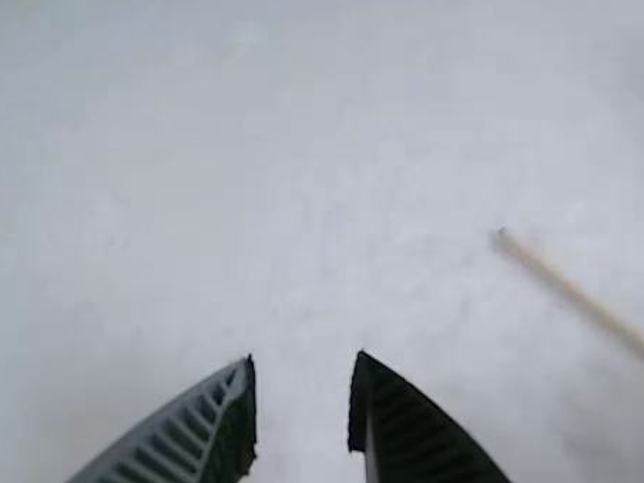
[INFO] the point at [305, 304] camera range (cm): 25.1
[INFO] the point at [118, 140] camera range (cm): 32.8
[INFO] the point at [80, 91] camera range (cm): 35.7
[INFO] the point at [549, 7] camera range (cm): 34.5
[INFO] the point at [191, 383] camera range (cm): 23.6
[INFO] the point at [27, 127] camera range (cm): 34.4
